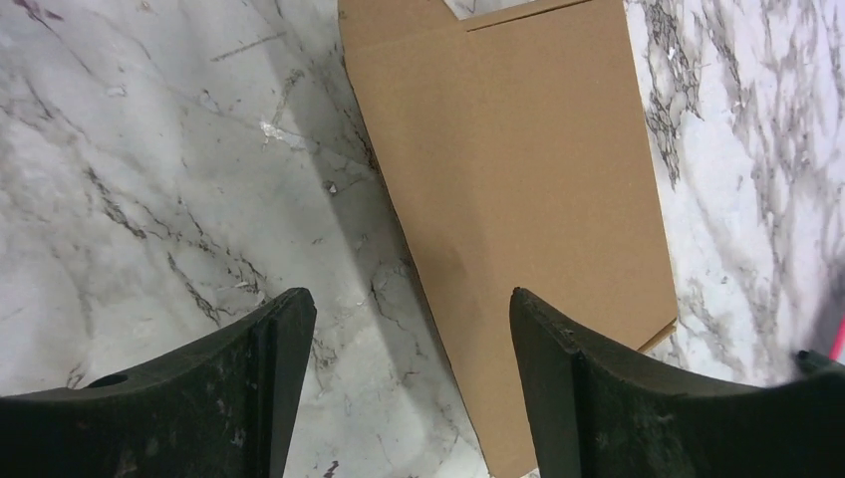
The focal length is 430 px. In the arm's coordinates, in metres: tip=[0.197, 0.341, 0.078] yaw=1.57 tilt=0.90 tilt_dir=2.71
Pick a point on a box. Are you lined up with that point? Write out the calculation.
Box: pixel (497, 94)
Going straight down, the gripper lands at: (353, 272)
Error right in the picture: about 0.040 m
Error up in the picture: about 0.074 m
Picture right, in the arm's axes = (cos(yaw), sin(yaw)) = (cos(1.57), sin(1.57)) = (0.001, 1.000)
Picture up, in the arm's axes = (-sin(yaw), cos(yaw)) = (-1.000, 0.001)
Move = error right * picture right + error up * picture up = 0.040 * (0.001, 1.000) + 0.074 * (-1.000, 0.001) = (-0.074, 0.040) m
New position = tip + move = (0.197, 0.341) + (-0.074, 0.040) = (0.123, 0.381) m
Length of the move = sqrt((-0.074)^2 + 0.040^2) = 0.084 m
Lined up (within 0.02 m)? 0.084 >= 0.02, so no
